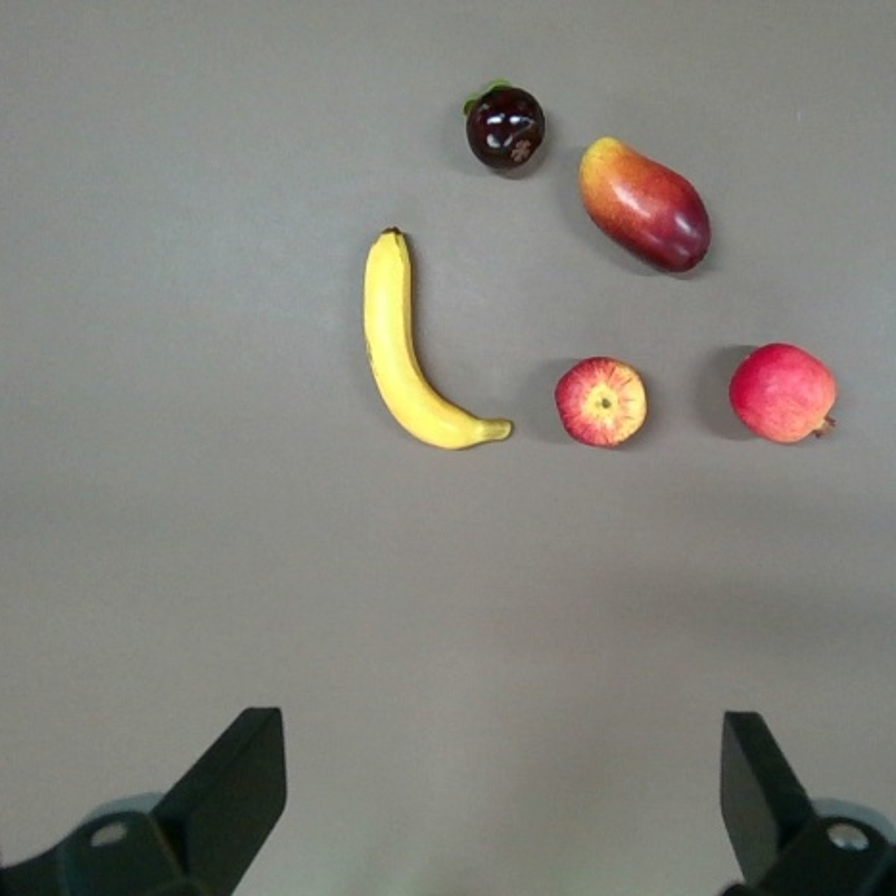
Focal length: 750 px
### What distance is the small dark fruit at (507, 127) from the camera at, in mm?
The depth is 560 mm.

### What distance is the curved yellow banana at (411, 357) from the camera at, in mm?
The depth is 605 mm.

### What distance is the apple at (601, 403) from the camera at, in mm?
The depth is 569 mm.

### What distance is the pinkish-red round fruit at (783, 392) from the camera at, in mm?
The depth is 555 mm.

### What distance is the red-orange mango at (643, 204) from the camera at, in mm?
The depth is 559 mm.

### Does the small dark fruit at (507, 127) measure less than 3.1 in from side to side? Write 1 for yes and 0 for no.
1

